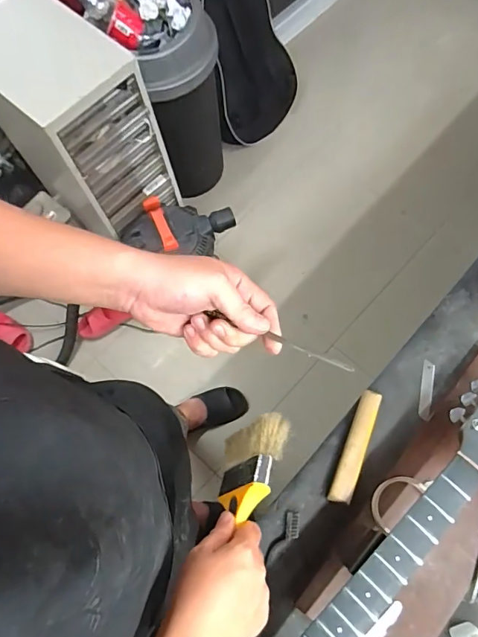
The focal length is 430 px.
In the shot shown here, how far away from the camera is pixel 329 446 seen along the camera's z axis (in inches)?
25.25

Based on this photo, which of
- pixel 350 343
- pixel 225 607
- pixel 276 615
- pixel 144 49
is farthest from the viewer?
pixel 350 343

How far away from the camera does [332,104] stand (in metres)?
2.009

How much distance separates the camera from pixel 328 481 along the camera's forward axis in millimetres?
615

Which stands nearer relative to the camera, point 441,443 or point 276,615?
point 276,615

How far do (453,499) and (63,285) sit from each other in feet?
1.609

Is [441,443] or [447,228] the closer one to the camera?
[441,443]

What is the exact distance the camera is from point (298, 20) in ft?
6.873

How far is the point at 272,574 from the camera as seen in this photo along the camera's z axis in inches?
23.19

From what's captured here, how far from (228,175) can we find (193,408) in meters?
0.957

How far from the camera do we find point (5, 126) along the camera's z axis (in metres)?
1.468

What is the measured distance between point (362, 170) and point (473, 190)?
45.0 cm

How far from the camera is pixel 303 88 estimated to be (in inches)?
79.85

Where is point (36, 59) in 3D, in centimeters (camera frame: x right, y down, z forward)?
(-46.6, -58.8, 114.2)

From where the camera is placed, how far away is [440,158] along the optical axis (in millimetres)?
1821

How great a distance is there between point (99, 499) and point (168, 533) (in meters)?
0.166

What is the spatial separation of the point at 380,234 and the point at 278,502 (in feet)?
4.334

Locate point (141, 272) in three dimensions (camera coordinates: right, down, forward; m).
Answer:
(-0.085, -0.036, 0.400)

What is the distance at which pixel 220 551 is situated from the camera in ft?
1.283

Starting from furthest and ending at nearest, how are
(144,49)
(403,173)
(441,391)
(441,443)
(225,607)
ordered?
1. (403,173)
2. (144,49)
3. (441,391)
4. (441,443)
5. (225,607)

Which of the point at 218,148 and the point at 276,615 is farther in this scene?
the point at 218,148

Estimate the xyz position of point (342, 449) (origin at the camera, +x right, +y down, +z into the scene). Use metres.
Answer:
(0.159, 0.204, 0.619)

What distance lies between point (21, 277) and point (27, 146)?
1.288m
